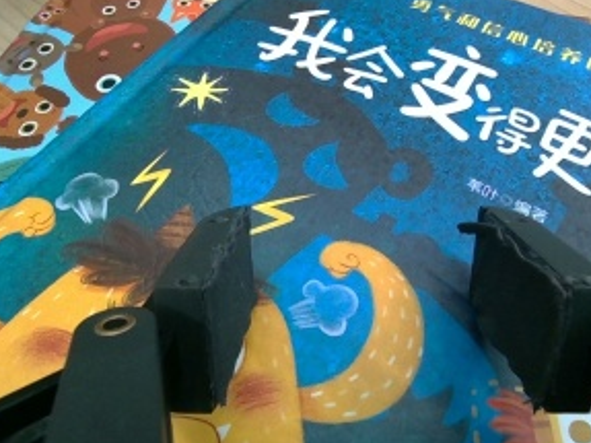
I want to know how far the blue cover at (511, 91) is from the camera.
The depth is 13.8cm.
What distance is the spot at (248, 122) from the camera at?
The spot at (248, 122) sits about 13.7cm away.
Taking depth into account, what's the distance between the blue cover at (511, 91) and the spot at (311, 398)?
Just about 11.1cm.
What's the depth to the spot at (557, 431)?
Looks like 9.0cm.
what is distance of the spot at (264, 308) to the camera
10.7cm, roughly.
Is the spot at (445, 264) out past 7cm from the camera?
Yes.
